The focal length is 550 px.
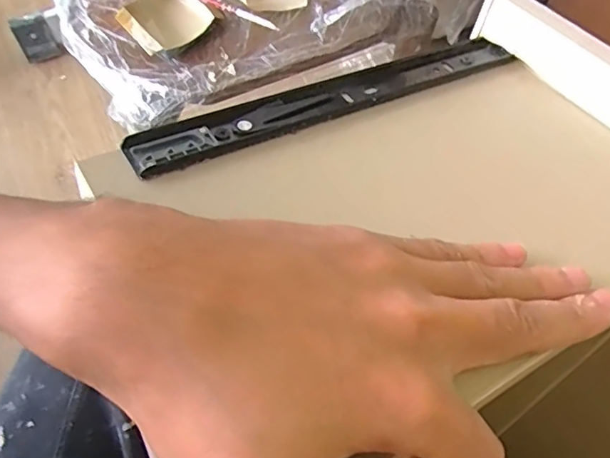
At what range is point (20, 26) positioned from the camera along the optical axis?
42.61 inches

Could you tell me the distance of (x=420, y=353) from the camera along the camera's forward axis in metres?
0.16

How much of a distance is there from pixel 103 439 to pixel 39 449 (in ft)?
0.16

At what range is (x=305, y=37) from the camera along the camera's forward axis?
0.64 metres

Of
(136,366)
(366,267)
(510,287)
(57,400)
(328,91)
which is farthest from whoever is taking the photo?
(57,400)

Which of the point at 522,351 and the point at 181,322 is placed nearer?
the point at 181,322

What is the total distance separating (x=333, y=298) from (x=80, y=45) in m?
0.60

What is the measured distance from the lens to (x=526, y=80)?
33.3cm

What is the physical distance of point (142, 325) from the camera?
15.0cm

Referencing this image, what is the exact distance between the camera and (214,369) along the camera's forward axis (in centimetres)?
14.9

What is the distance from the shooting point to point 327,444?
148 mm

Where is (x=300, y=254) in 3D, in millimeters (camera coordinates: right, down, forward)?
(-2, 8, 173)

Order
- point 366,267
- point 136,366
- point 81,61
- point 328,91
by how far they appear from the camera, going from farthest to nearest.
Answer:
1. point 81,61
2. point 328,91
3. point 366,267
4. point 136,366

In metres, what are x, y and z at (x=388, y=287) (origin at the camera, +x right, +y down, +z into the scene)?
(0.026, 0.018, 0.171)

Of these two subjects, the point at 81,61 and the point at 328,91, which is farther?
the point at 81,61

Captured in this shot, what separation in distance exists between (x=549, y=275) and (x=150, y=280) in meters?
0.15

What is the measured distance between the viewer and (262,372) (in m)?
0.15

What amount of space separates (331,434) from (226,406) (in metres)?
0.03

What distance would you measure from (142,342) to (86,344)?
0.054 feet

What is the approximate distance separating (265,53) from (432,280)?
50.9 cm

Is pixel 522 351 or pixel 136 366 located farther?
pixel 522 351

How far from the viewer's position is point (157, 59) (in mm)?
606

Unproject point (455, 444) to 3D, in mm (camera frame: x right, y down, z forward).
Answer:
(44, 63, 163)
